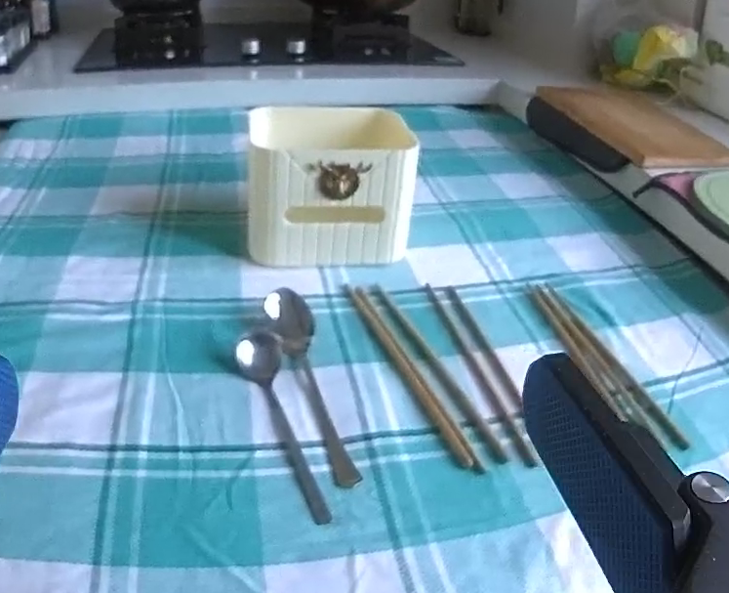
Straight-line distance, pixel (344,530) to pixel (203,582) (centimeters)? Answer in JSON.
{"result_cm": 9}
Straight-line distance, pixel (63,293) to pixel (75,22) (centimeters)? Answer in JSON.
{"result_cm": 110}
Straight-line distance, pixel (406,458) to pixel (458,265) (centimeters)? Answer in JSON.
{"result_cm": 27}
